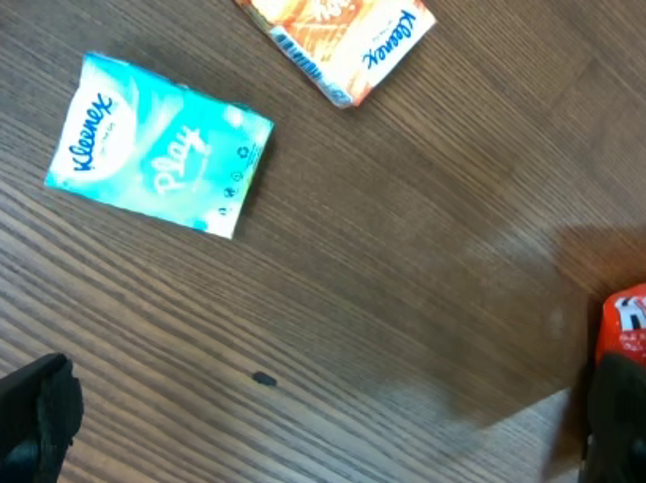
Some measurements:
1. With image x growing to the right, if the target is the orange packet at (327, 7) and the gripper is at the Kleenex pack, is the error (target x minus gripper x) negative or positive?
positive
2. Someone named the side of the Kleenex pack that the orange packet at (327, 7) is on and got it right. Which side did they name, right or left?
right
